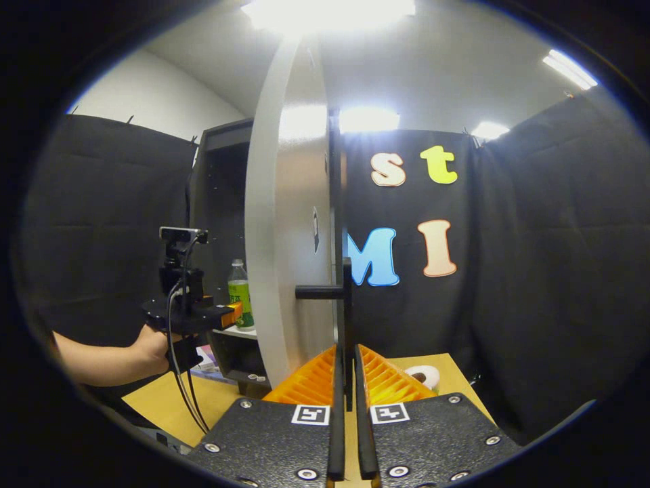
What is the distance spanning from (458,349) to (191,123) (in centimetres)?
222.7

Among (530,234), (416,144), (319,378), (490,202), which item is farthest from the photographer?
(416,144)

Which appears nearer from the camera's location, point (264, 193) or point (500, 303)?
point (264, 193)

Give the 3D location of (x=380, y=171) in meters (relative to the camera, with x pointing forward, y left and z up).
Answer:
(1.051, -0.285, 0.434)

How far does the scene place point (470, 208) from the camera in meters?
0.910

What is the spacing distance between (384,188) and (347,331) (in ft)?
3.331

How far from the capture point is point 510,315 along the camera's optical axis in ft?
2.021

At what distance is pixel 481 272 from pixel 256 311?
41.34 inches

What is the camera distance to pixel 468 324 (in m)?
0.797

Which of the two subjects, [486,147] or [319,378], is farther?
[486,147]

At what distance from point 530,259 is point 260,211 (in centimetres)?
96.4

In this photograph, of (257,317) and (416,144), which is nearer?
(257,317)

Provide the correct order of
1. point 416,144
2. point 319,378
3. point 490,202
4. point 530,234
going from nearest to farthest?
point 319,378
point 530,234
point 490,202
point 416,144

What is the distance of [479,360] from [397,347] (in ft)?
1.567

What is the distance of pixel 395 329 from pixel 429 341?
190 mm

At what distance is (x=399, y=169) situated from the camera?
3.409 feet

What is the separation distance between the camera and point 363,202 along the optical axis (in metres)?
1.013

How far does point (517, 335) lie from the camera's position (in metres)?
0.553

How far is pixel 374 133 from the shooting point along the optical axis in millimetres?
1142

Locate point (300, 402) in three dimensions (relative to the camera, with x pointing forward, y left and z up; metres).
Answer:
(0.071, 0.013, -0.078)

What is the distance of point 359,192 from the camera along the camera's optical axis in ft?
3.388

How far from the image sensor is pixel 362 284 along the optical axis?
90.6 cm

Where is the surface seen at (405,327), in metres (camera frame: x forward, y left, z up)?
(0.845, -0.347, -0.415)
